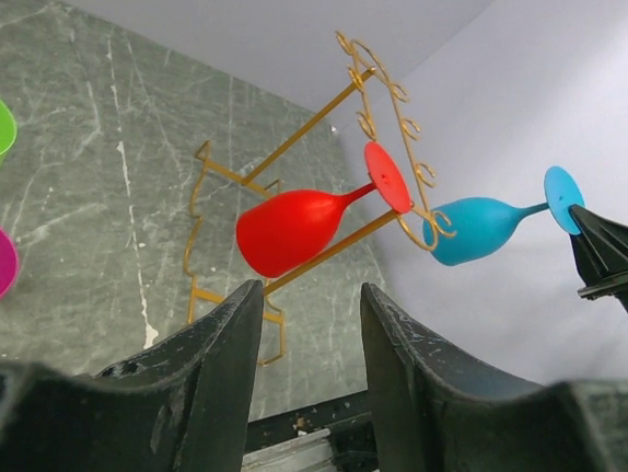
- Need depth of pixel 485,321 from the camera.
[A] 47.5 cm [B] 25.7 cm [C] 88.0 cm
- [C]
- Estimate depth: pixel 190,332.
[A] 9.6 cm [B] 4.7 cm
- [A]
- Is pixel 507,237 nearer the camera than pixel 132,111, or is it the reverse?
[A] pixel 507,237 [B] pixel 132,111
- [A]
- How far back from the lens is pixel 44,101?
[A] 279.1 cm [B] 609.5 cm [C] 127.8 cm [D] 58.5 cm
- [D]
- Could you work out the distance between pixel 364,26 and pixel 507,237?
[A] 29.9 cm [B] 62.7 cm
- [B]
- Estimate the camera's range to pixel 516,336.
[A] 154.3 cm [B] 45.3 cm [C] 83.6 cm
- [C]
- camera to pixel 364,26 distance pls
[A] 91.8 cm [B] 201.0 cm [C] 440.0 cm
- [A]
